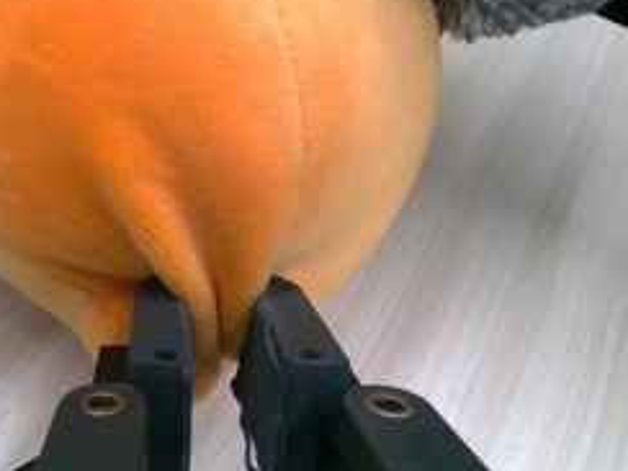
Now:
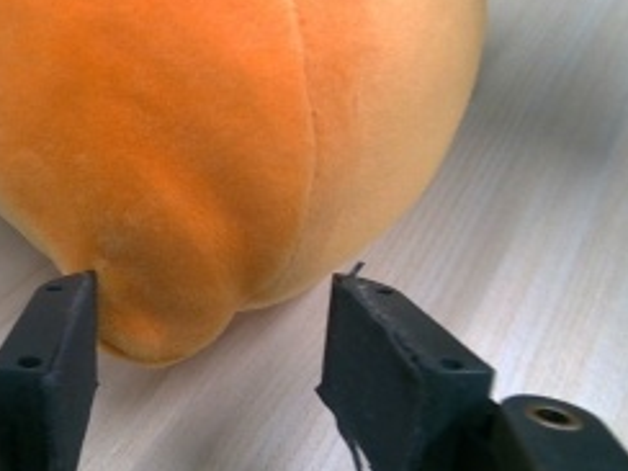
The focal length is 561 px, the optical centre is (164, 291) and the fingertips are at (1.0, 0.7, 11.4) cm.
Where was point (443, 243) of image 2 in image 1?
[389, 277]
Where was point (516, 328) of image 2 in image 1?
[452, 362]
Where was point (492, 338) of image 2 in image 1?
[430, 373]
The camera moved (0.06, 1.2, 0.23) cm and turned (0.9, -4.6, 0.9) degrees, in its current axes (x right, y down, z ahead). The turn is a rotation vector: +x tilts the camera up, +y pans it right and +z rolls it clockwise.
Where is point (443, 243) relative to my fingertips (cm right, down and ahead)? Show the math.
Match in image 1: (389, 277)
Lens distortion: small
Corrected for the turn = (389, 277) rotated by (-0.9, 4.6, -0.9) degrees = (443, 281)
Shift in y = 281 − 243 = 38 px
Pixels from centre = 281 − 291 = -10 px
Depth = (focal length × move down − pixels from centre × move ahead) ÷ shift = (561 × 1.2 − (-10) × 0.23) ÷ 38 = (673.2 − (-2.3)) ÷ 38 = 675.5 ÷ 38 = 17.8 cm
Right of the camera = (x − centre x) × depth ÷ focal length = (443 − 164) × 17.8 ÷ 561 = 8.9 cm
Down from the camera = (y − centre y) × depth ÷ focal length = (243 − 291) × 17.8 ÷ 561 = -1.5 cm
From the fingertips = (right, down, depth) − fingertips = (8.9, -1.5, 17.8) − (1.0, 0.7, 11.4) = (7.9, -2.2, 6.4) cm
Is that point where the fingertips would close? no
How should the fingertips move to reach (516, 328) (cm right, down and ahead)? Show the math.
Match in image 1: (452, 362)
Lens distortion: small
Corrected for the turn = (452, 362) rotated by (-0.9, 4.6, -0.9) degrees = (513, 369)
Shift in y = 369 − 328 = 41 px
Pixels from centre = 369 − 291 = 78 px
Depth = (focal length × move down − pixels from centre × move ahead) ÷ shift = (561 × 1.2 − 78 × 0.23) ÷ 41 = (673.2 − 17.94) ÷ 41 = 655.26 ÷ 41 = 16.0 cm
Right of the camera = (x − centre x) × depth ÷ focal length = (516 − 164) × 16.0 ÷ 561 = 10.0 cm
Down from the camera = (y − centre y) × depth ÷ focal length = (328 − 291) × 16.0 ÷ 561 = 1.1 cm
From the fingertips = (right, down, depth) − fingertips = (10.0, 1.1, 16.0) − (1.0, 0.7, 11.4) = (9.0, 0.4, 4.6) cm
Is that point where the fingertips would close? no
